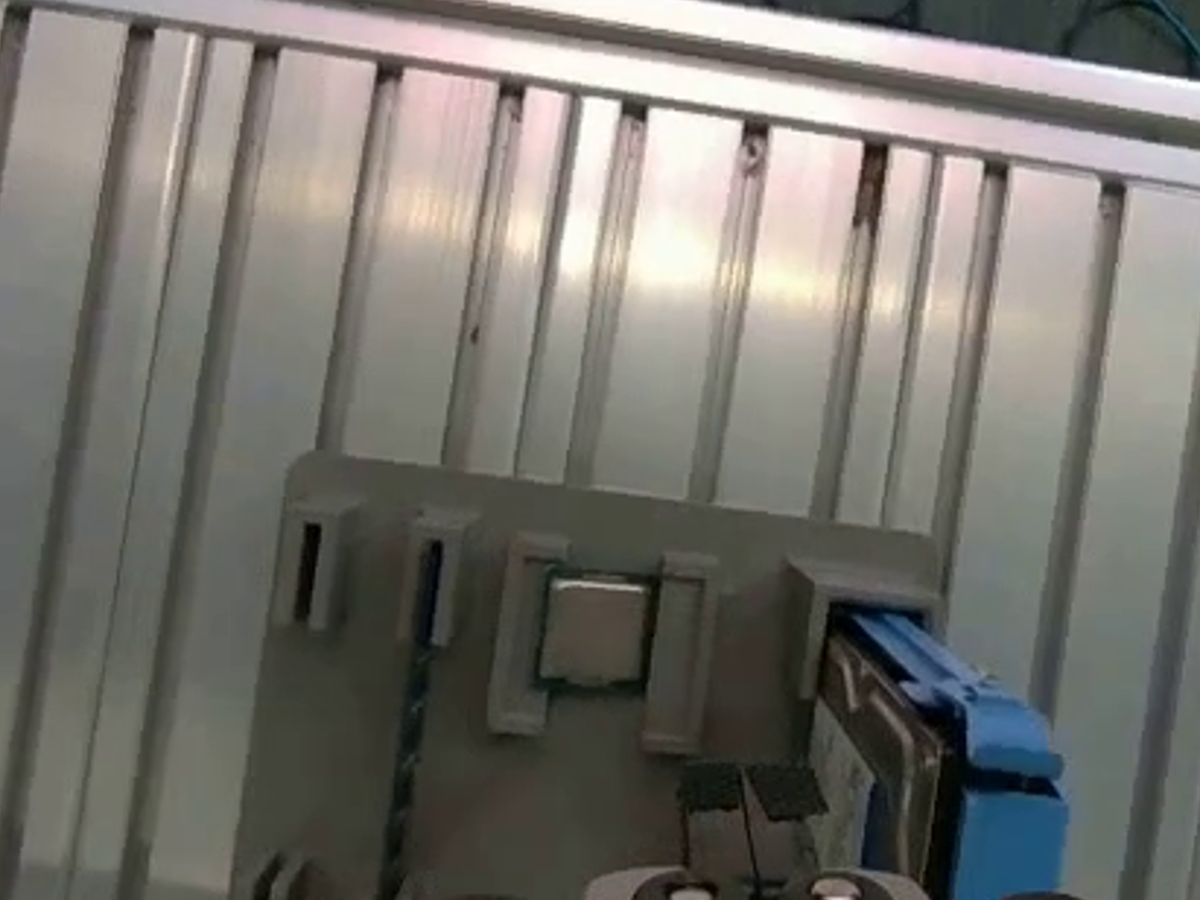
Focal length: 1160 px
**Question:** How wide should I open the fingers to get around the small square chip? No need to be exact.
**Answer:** About 30 mm across.

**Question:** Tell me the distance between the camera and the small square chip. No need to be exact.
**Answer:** It's roughly 352 mm from the lens.

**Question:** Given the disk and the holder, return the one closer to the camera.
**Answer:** The disk is closer to the camera.

